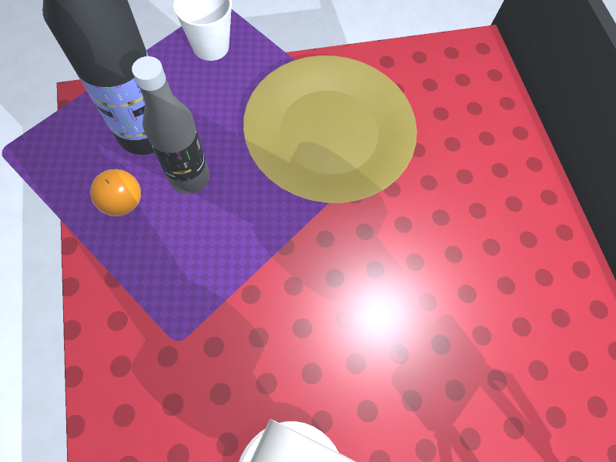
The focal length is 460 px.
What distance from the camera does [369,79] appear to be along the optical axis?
0.750 m

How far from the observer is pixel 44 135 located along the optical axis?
0.698m

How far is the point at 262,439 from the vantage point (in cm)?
38.6

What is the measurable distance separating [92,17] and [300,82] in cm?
34.7

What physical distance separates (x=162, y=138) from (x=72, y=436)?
0.371 meters

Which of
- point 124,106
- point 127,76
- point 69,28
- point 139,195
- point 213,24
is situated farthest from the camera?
point 213,24

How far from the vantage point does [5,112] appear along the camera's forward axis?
1.547 m

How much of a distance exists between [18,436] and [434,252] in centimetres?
118.3

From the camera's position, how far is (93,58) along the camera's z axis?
1.665 ft

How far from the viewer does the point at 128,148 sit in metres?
0.686

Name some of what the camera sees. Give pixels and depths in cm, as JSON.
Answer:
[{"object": "bottle", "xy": [170, 129], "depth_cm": 53.5}, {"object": "plate", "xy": [329, 128], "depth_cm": 72.5}, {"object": "cup", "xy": [205, 35], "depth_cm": 70.4}]

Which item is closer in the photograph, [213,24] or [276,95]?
[213,24]

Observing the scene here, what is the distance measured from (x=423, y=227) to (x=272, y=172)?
23.5 cm

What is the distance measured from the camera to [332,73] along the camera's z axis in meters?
0.754

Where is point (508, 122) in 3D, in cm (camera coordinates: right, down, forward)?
(32.7, -17.7, 75.3)

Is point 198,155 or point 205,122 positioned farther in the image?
point 205,122

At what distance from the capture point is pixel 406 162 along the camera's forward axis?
690 millimetres

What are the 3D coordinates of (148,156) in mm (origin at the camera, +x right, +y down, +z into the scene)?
(-239, -112, 695)
